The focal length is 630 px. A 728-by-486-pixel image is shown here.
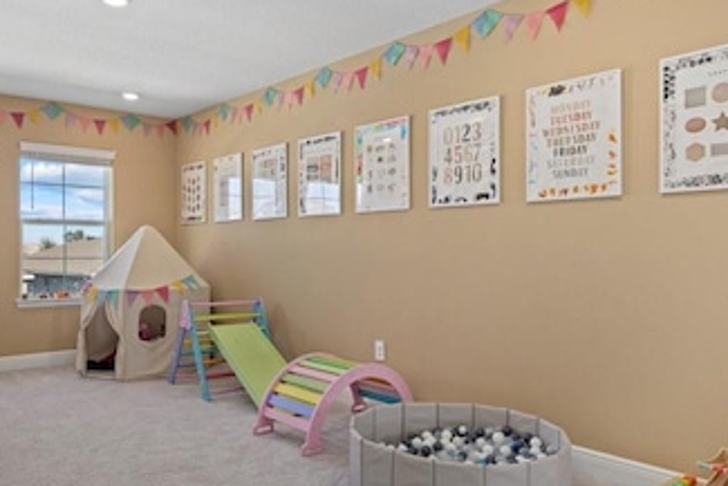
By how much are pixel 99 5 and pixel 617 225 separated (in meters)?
3.01

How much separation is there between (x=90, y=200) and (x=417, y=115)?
3.65m

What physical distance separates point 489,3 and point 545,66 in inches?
21.5

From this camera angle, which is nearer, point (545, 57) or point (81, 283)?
point (545, 57)

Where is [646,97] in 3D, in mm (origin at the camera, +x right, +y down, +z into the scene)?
(1278, -658, 3016)

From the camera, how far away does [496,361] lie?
11.8ft

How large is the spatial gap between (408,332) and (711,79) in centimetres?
216

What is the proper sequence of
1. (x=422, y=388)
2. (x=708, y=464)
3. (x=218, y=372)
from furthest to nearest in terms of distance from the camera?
(x=218, y=372)
(x=422, y=388)
(x=708, y=464)

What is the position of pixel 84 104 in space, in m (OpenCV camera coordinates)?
(-2.67, -1.31, 5.91)

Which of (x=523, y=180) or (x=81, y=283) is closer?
(x=523, y=180)

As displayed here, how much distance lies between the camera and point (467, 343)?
374 cm

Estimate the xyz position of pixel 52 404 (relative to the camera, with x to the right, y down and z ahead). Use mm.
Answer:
(-2210, 1143, 4298)

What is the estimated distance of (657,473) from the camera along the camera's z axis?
115 inches

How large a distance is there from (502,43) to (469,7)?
0.31 metres

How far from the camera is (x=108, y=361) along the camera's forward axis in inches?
219

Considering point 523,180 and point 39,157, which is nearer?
point 523,180

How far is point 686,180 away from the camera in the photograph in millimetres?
2868

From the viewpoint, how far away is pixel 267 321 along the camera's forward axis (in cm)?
525

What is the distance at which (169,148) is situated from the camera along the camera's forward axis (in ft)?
21.6

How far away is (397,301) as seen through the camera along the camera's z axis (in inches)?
165

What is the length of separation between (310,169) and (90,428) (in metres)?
2.40

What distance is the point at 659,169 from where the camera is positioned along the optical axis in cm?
296

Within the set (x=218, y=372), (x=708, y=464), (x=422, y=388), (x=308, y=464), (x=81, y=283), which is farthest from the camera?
(x=81, y=283)
